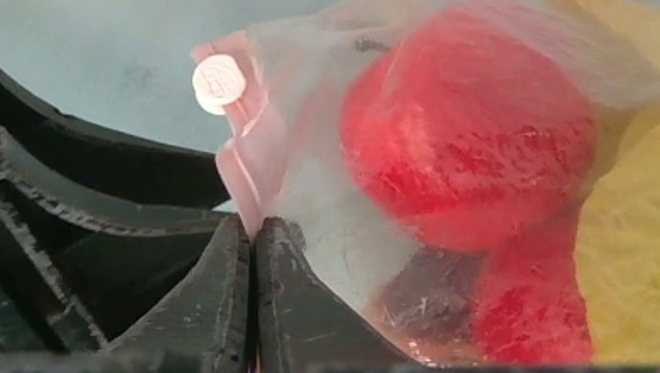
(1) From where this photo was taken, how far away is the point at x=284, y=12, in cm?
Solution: around 39 centimetres
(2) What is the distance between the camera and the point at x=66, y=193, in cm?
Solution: around 20 centimetres
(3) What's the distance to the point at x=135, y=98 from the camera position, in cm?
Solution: around 40 centimetres
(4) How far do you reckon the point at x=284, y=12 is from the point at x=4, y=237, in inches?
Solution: around 9 inches
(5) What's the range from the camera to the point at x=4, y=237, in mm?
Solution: around 188 millimetres
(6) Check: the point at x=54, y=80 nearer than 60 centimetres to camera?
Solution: yes
